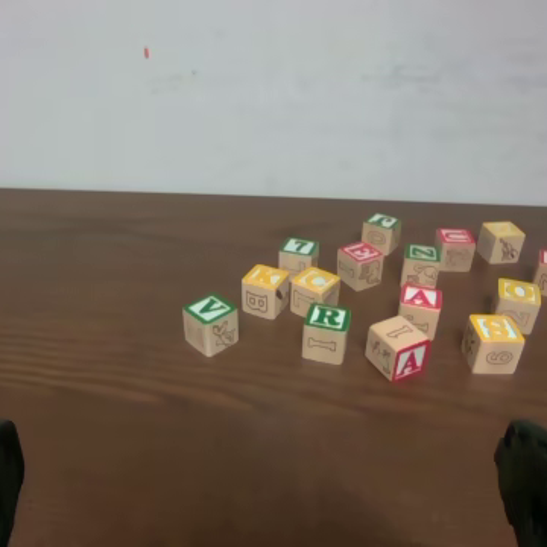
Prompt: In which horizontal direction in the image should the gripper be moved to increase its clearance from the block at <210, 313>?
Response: right

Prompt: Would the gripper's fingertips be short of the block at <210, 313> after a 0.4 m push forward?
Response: no

